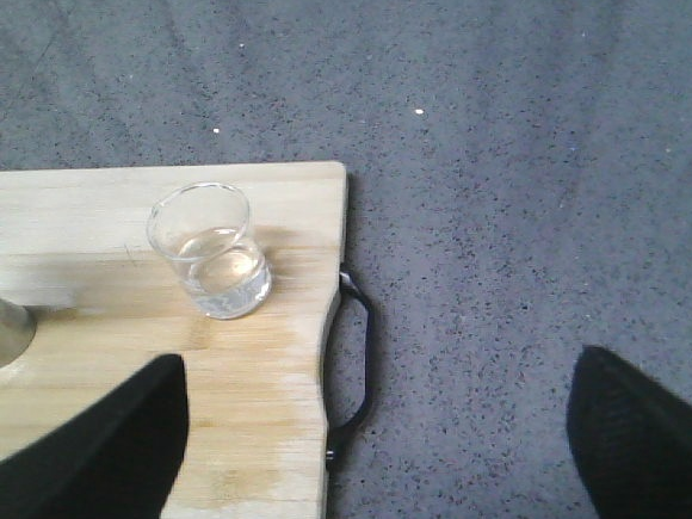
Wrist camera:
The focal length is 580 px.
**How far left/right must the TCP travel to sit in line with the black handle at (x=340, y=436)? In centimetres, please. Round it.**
Left 2 centimetres.

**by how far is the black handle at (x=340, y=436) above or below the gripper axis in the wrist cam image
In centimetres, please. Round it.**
Down 12 centimetres.

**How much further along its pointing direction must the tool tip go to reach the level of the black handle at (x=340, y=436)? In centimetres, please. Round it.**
13 centimetres.

